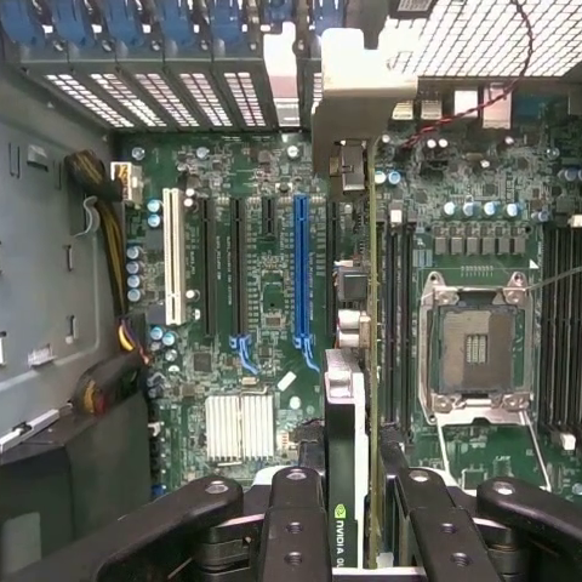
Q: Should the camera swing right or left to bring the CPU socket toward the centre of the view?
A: right
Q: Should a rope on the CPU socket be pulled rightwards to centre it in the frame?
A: no
